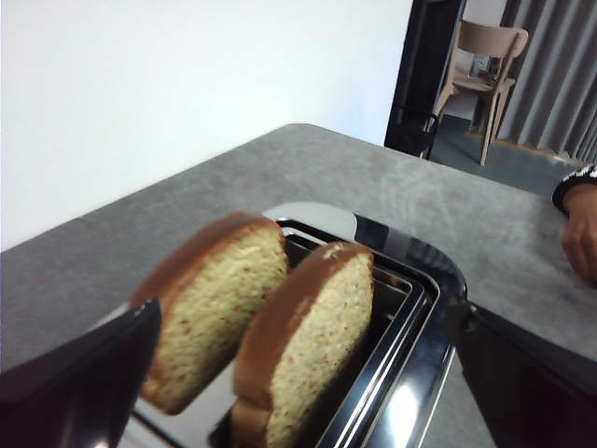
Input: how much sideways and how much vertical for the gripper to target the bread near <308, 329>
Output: Right by 0.1 cm; down by 3.5 cm
